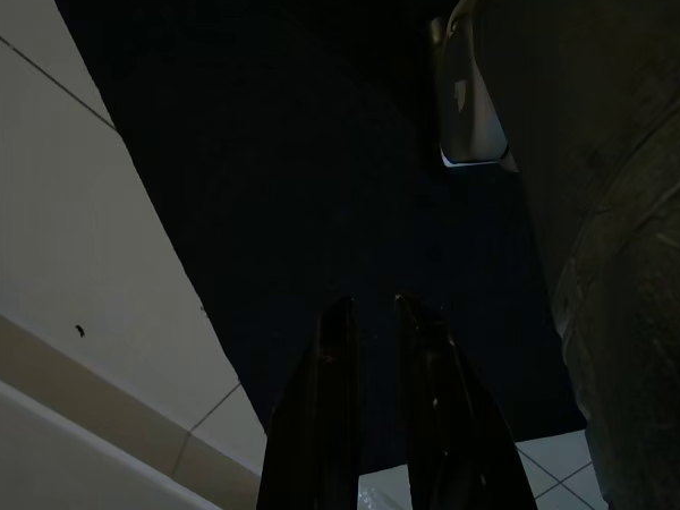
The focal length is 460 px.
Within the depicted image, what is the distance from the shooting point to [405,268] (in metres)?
0.459

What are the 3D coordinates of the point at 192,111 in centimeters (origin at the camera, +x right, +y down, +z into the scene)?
(-14.4, -14.0, 44.2)

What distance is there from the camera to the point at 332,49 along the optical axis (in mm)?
400

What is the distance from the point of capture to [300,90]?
0.417 m

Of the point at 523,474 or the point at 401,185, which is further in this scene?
the point at 401,185

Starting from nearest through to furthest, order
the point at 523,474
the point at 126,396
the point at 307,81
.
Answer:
the point at 523,474, the point at 307,81, the point at 126,396

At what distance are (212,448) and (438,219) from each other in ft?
1.973

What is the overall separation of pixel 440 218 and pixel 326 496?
0.395 meters

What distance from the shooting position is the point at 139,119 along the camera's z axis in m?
0.459

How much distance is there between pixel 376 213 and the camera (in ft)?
1.464

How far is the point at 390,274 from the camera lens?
464 mm

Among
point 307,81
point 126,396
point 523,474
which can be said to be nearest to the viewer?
point 523,474

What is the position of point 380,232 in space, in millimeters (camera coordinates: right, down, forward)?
(40, -22, 453)

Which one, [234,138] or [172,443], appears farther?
[172,443]

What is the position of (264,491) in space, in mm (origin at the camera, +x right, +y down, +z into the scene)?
(-11, 33, 64)

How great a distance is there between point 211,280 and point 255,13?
0.282 metres

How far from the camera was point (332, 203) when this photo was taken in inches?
17.75

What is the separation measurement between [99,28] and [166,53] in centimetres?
7.1

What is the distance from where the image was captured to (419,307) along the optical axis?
0.094 meters

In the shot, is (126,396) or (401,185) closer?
(401,185)

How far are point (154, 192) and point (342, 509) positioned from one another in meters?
0.481

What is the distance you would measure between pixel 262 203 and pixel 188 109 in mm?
115

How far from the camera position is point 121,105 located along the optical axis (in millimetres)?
457
